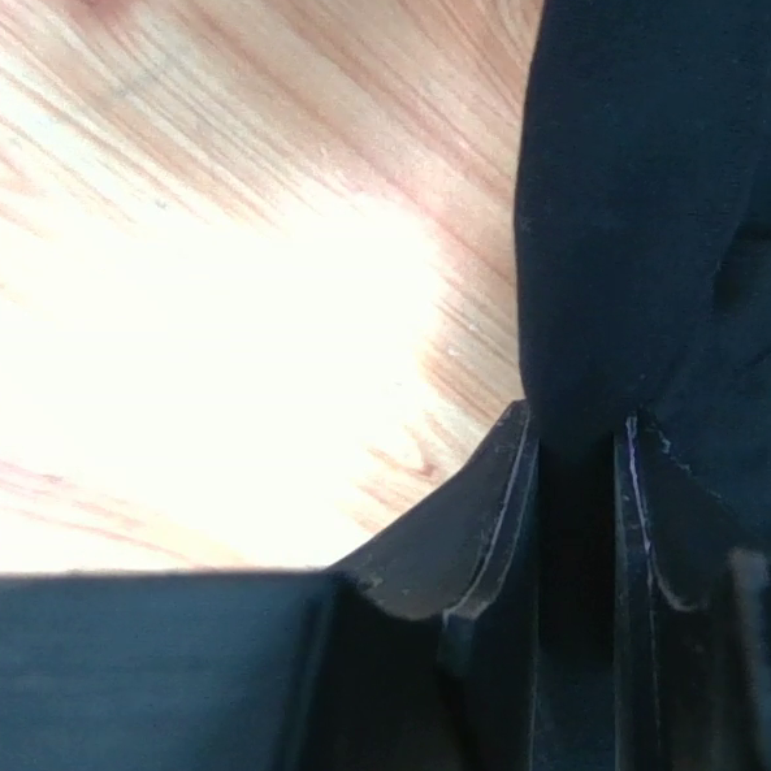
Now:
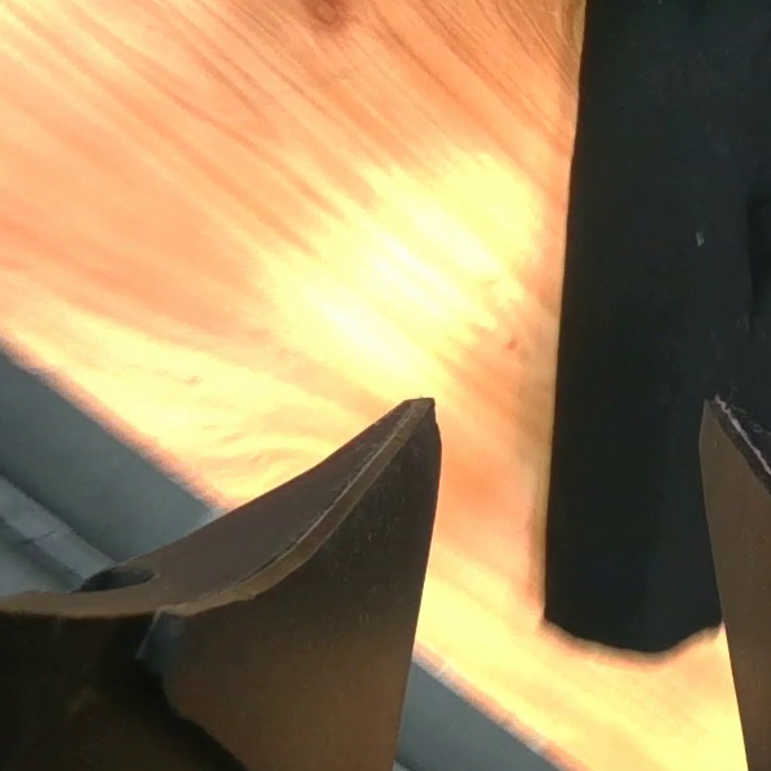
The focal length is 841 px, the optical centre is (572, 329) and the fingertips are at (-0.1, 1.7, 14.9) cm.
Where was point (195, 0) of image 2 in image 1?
out of view
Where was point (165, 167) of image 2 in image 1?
out of view
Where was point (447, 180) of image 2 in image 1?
[315, 240]
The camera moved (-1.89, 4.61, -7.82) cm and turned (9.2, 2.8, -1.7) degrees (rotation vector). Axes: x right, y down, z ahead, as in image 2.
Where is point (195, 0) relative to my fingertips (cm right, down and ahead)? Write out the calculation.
Same point in image 1: out of view, so can't triangulate
Depth ≈ 20.9 cm
Right of the camera = (x - centre x) * depth / focal length = (195 - 572) * 20.9 / 841 = -9.4 cm
Down from the camera = (y - centre y) * depth / focal length = (0 - 329) * 20.9 / 841 = -8.2 cm
From the fingertips = (right, down, depth) - fingertips = (-9.4, -8.2, 20.9) - (-0.1, 1.7, 14.9) = (-9.3, -9.9, 6.0) cm
Would closing now pinch that exact spot? no
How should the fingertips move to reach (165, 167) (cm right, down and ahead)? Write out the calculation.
Same point in image 1: out of view, so can't triangulate
Depth ≈ 20.9 cm
Right of the camera = (x - centre x) * depth / focal length = (165 - 572) * 20.9 / 841 = -10.1 cm
Down from the camera = (y - centre y) * depth / focal length = (167 - 329) * 20.9 / 841 = -4.0 cm
From the fingertips = (right, down, depth) - fingertips = (-10.1, -4.0, 20.9) - (-0.1, 1.7, 14.9) = (-10.0, -5.7, 6.0) cm
Would closing now pinch that exact spot? no
